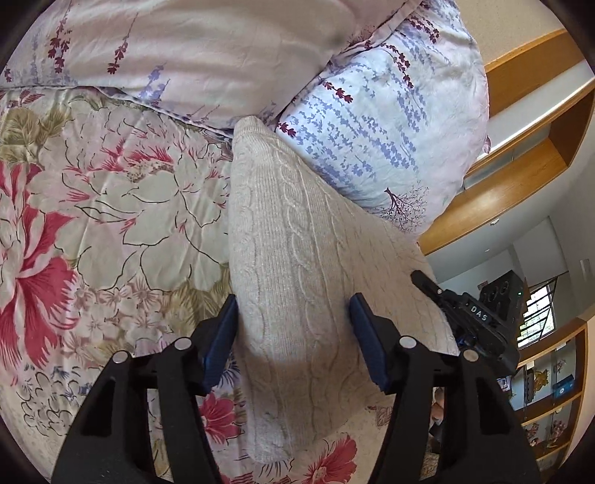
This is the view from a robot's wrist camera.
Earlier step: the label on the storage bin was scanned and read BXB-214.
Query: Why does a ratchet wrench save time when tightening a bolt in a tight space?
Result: It lets you swing the handle back without taking the wrench off the bolt.
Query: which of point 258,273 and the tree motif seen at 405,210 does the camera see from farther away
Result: the tree motif seen at 405,210
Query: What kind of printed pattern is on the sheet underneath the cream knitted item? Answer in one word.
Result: Floral
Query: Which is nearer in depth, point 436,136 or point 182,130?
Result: point 182,130
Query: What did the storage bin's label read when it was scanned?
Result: The storage bin's label read BXB-214.
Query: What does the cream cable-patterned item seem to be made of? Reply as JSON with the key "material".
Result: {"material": "knitted fabric"}
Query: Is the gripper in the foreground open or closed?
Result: It is open.
